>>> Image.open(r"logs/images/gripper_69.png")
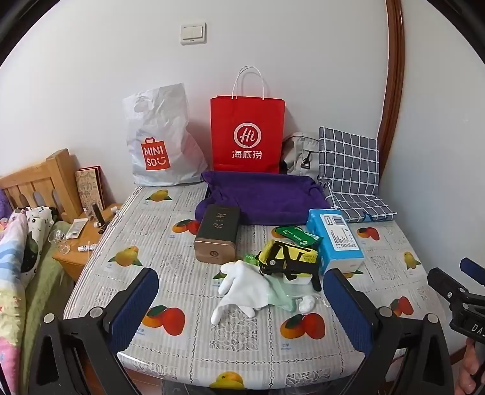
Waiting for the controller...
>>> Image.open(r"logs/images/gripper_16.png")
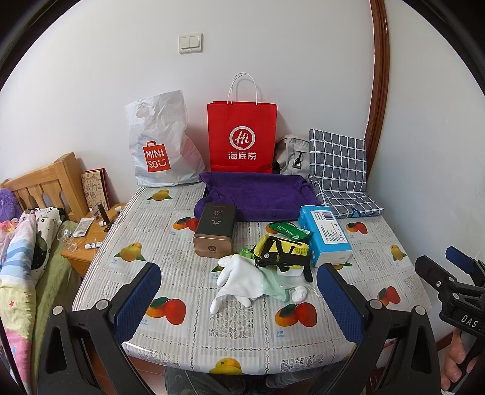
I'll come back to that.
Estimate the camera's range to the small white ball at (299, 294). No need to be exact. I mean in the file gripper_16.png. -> About 314 millimeters.
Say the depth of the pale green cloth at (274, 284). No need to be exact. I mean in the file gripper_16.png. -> Depth: 332 millimeters.
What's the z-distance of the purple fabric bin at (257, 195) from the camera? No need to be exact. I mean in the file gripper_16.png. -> Depth: 590 millimeters.
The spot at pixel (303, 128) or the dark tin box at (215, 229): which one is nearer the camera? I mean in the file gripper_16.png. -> The dark tin box at (215, 229) is in front.
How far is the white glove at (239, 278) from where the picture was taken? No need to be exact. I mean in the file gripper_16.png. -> Around 322 millimeters.
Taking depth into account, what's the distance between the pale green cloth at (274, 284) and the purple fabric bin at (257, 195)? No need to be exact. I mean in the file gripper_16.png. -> Close to 318 millimeters.
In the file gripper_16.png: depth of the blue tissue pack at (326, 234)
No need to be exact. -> Maybe 389 millimeters.
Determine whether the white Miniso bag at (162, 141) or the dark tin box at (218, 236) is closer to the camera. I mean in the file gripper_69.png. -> Closer: the dark tin box
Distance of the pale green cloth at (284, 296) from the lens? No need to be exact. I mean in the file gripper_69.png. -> 309 millimeters from the camera.
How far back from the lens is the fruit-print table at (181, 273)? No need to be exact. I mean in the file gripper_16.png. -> Estimated at 363 millimeters.
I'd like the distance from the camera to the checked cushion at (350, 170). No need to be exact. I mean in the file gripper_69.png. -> Its depth is about 596 millimeters.
